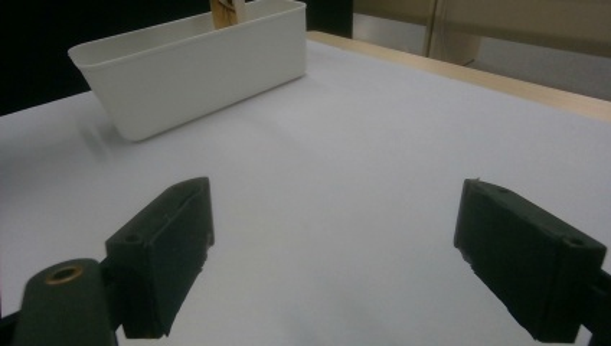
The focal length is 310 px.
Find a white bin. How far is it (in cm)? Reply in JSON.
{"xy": [169, 71], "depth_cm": 33.8}
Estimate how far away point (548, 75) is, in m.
1.850
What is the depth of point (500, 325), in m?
0.176
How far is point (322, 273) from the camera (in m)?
0.212
